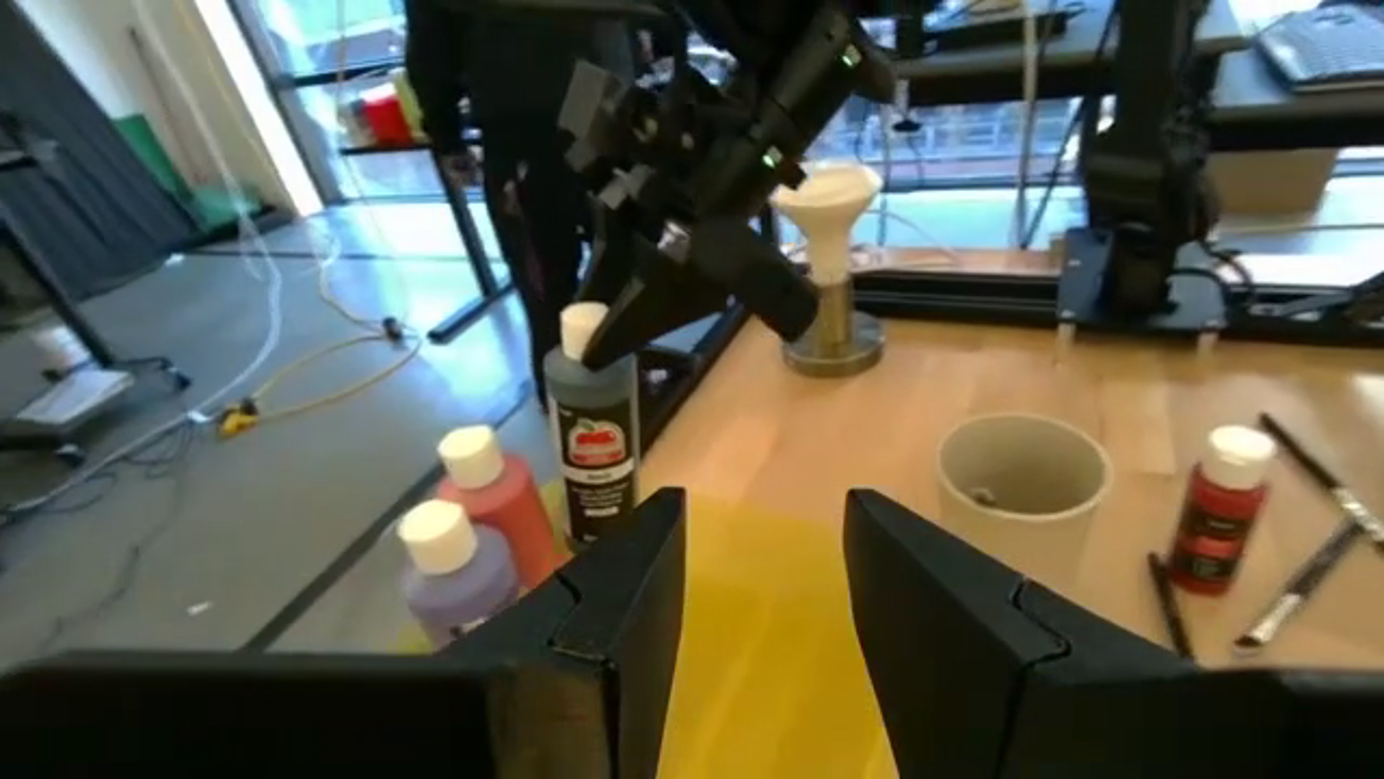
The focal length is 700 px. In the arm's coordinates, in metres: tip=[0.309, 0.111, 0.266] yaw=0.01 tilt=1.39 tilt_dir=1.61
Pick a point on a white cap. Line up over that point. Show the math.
White cap: pixel (435, 526)
Where the gripper would land: below the picture
Gap right in the picture ≈ -0.142 m
Gap up in the picture ≈ 0.144 m
Picture right, in the arm's axes = (cos(yaw), sin(yaw)) = (cos(0.01), sin(0.01)) = (1.000, 0.010)
Picture up, in the arm's axes = (-sin(yaw), cos(yaw)) = (-0.010, 1.000)
Move = gap right * picture right + gap up * picture up = -0.142 * (1.000, 0.010) + 0.144 * (-0.010, 1.000) = (-0.143, 0.143) m
New position = tip + move = (0.309, 0.111) + (-0.143, 0.143) = (0.166, 0.254) m
Length of the move = sqrt((-0.143)^2 + 0.143^2) = 0.202 m
Already lined up (within 0.02 m)? 0.202 >= 0.02, so no
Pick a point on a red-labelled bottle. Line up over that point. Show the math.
Red-labelled bottle: pixel (1227, 490)
Where the gripper would land: below the picture
Gap right in the picture ≈ 0.235 m
Gap up in the picture ≈ 0.199 m
Picture right, in the arm's axes = (cos(yaw), sin(yaw)) = (cos(0.01), sin(0.01)) = (1.000, 0.010)
Picture up, in the arm's axes = (-sin(yaw), cos(yaw)) = (-0.010, 1.000)
Move = gap right * picture right + gap up * picture up = 0.235 * (1.000, 0.010) + 0.199 * (-0.010, 1.000) = (0.233, 0.201) m
New position = tip + move = (0.309, 0.111) + (0.233, 0.201) = (0.542, 0.312) m
Length of the move = sqrt(0.233^2 + 0.201^2) = 0.308 m
Already lined up (within 0.02 m)? 0.308 >= 0.02, so no
